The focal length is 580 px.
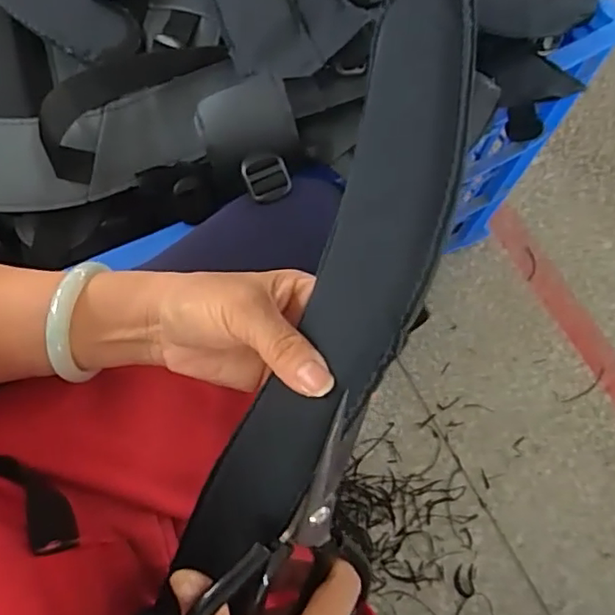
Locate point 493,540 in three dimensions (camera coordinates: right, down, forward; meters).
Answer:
(0.249, 0.312, 0.785)

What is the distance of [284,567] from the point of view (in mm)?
340

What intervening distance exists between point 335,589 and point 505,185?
65.1cm

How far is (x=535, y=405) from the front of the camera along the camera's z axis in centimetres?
86.2

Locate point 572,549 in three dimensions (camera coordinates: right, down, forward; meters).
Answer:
(0.354, 0.323, 0.784)

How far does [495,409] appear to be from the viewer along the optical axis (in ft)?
2.80

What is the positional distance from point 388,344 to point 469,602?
0.63 meters

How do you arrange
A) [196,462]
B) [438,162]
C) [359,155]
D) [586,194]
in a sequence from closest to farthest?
[438,162]
[359,155]
[196,462]
[586,194]

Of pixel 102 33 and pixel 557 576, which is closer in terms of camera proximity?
pixel 102 33

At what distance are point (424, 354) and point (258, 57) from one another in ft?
1.81

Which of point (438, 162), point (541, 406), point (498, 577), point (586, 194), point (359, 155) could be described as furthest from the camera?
point (586, 194)

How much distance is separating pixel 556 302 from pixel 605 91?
470mm

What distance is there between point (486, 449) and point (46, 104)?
0.70 meters

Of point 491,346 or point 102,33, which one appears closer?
point 102,33

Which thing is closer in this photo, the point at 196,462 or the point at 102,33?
the point at 196,462

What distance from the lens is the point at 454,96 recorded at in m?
0.29

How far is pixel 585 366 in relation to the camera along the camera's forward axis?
34.96 inches

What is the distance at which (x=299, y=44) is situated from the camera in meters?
0.46

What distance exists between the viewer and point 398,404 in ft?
2.79

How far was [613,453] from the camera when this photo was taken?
32.91 inches

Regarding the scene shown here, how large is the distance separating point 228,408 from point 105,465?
0.09 m

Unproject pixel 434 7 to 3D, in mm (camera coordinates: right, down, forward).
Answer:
(67, -158, 310)

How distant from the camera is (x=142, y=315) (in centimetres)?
31.4
